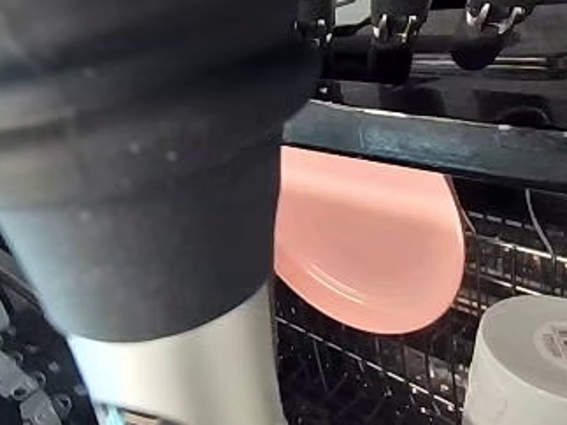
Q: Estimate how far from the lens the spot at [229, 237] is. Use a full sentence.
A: The camera is separated from the spot at [229, 237] by 0.061m.
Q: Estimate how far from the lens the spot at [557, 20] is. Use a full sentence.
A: The camera is separated from the spot at [557, 20] by 0.154m.
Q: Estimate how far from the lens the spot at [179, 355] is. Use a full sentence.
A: The camera is separated from the spot at [179, 355] by 0.064m.
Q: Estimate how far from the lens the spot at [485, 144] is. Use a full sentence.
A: The camera is separated from the spot at [485, 144] by 0.125m.
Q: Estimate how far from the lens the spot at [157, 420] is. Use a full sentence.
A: The camera is separated from the spot at [157, 420] by 0.067m.
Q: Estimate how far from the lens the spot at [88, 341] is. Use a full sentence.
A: The camera is separated from the spot at [88, 341] by 0.063m.
